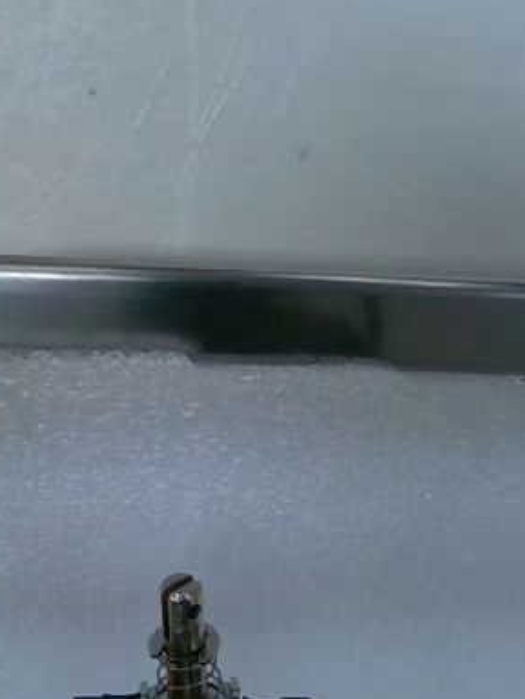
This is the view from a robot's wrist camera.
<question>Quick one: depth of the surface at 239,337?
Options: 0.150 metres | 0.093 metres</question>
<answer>0.093 metres</answer>
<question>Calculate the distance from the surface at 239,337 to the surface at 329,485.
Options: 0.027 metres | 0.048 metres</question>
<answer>0.048 metres</answer>
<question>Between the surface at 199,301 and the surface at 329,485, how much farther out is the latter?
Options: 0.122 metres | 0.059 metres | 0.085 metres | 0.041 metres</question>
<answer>0.041 metres</answer>
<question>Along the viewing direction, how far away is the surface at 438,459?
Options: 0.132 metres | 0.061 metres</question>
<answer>0.132 metres</answer>
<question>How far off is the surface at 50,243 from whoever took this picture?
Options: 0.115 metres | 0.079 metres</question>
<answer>0.115 metres</answer>
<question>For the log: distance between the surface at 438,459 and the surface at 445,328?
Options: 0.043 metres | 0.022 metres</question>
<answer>0.043 metres</answer>
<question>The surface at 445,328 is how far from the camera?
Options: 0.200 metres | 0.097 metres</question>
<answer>0.097 metres</answer>
